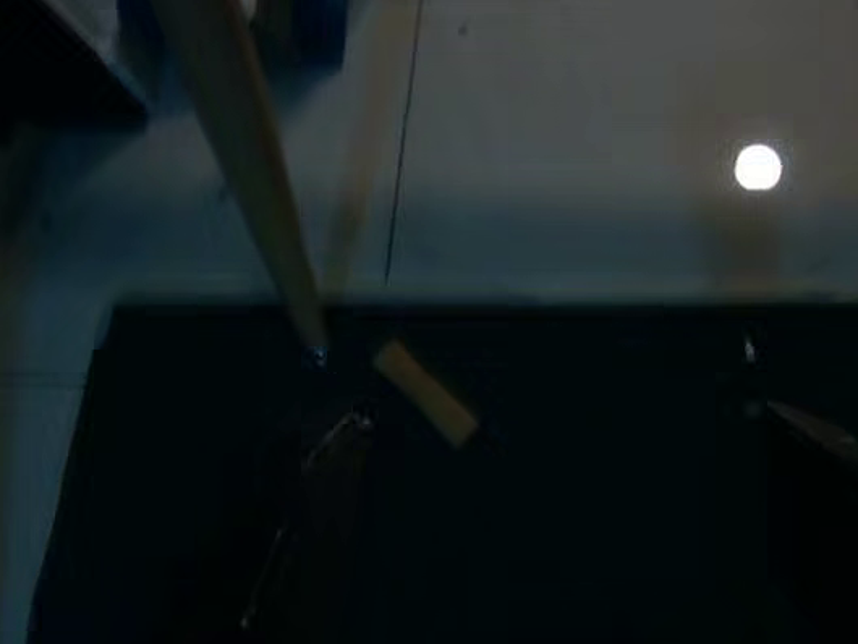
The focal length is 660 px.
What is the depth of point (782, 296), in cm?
76.1
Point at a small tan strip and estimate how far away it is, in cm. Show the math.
Pixel: (423, 390)
Edges: (381, 349), (470, 438)
Span in pixels = √((470 - 381)² + (438 - 349)²) = 126 px
Actual span ≈ 15.3 cm
Depth = focal length × actual span / span in pixels = 660 × 15.3 / 126 = 80.1 cm
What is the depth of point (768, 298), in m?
0.762
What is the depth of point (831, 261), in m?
0.770
